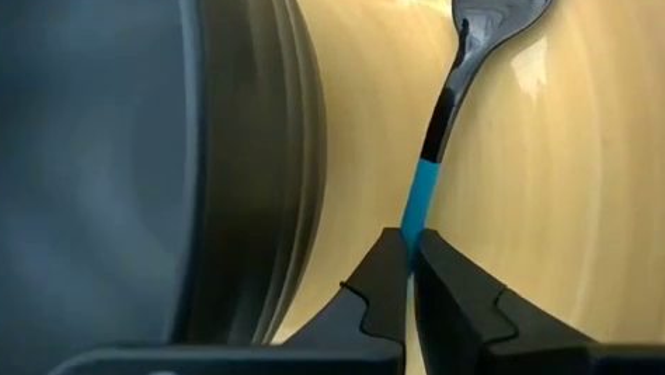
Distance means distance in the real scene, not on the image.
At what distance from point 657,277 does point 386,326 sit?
6.3 centimetres

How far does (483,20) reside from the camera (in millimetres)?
97

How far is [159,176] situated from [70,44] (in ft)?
0.155

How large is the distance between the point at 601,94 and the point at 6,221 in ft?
0.522

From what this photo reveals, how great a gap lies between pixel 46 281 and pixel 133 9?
0.076 meters

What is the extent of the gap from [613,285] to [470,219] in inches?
1.29

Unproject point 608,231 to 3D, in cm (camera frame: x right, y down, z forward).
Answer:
(5.9, 0.9, 9.2)

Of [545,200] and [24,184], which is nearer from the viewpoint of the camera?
[545,200]

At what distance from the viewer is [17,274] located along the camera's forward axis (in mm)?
131

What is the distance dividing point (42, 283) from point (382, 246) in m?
0.096

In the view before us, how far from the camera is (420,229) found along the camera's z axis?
3.94 inches

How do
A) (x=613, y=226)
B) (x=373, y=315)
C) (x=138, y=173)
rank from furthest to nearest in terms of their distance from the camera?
(x=138, y=173) > (x=613, y=226) > (x=373, y=315)

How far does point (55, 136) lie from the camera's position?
13.4 cm

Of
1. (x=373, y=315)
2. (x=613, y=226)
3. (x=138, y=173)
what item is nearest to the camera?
(x=373, y=315)

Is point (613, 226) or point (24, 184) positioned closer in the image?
point (613, 226)

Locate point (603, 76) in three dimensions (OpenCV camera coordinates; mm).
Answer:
(58, -24, 91)

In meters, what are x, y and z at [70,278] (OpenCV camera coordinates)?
(-0.070, 0.024, 0.127)

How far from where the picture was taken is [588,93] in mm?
93

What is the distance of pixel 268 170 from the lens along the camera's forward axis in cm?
8.0

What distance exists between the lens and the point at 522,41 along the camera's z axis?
0.326 feet

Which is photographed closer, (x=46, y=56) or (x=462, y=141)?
(x=462, y=141)

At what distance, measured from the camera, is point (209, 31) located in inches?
2.71

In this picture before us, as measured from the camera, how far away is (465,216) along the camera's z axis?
0.107m
